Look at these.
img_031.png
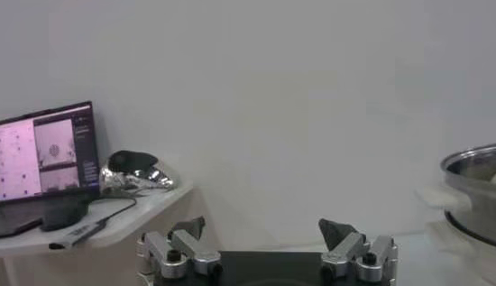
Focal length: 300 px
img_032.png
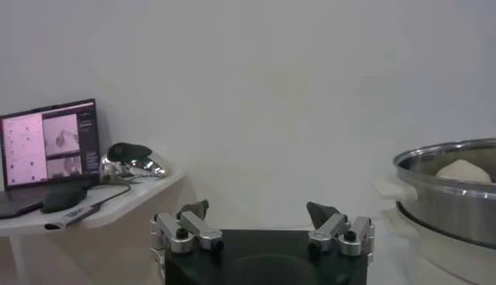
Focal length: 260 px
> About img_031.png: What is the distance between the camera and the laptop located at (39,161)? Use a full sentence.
The laptop located at (39,161) has a depth from the camera of 0.826 m.
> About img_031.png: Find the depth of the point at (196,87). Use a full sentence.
From the lens, the point at (196,87) is about 0.761 m away.
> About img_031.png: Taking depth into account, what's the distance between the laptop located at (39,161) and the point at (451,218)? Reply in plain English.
Straight-line distance, the laptop located at (39,161) to the point at (451,218): 0.963 m.
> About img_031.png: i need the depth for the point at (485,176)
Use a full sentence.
The range from the camera to the point at (485,176) is 0.456 m.
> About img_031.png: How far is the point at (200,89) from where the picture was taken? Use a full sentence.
The range from the camera to the point at (200,89) is 0.760 m.
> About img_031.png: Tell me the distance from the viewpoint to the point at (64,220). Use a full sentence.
The point at (64,220) has a depth from the camera of 0.543 m.
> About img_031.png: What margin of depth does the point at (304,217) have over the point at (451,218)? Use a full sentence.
Relative to the camera, the point at (304,217) is deeper than the point at (451,218) by 0.343 m.
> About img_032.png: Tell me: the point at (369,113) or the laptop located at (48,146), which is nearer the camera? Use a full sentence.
Between the point at (369,113) and the laptop located at (48,146), the one closer to the camera is the point at (369,113).
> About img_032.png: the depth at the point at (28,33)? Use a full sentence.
As far as I can tell, the point at (28,33) is 0.806 m from the camera.
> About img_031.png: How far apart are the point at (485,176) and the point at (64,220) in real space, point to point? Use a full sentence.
The 3D distance between the point at (485,176) and the point at (64,220) comes to 0.723 m.
